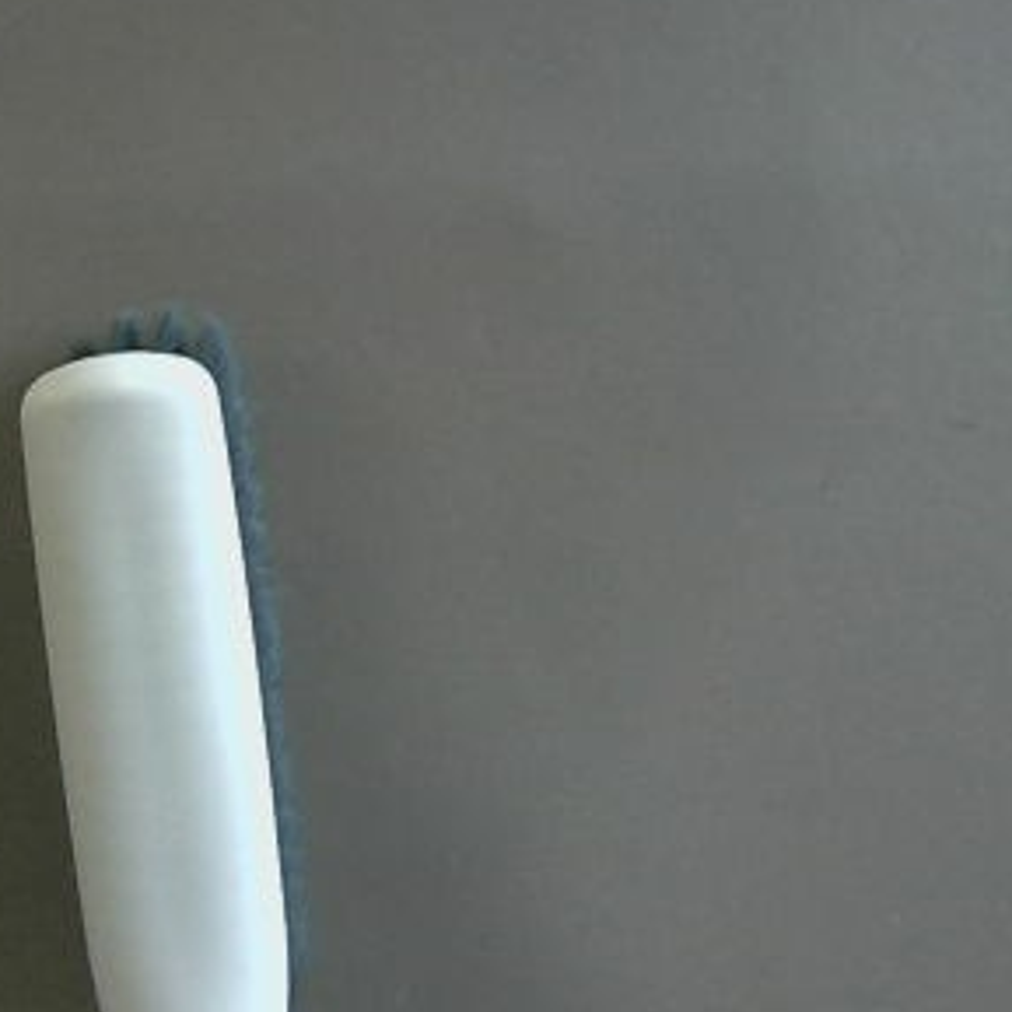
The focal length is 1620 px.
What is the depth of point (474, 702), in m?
0.358
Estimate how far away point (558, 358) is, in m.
0.356
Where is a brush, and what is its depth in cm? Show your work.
Pixel: (134, 432)
Edge pixels: (59, 734), (275, 708)
Apparent size = √((275 − 59)² + (734 − 708)²) = 218 px
Actual size ≈ 4.3 cm
Depth = focal length × actual size / apparent size = 1620 × 4.3 / 218 = 32.0 cm
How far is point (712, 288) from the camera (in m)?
0.354
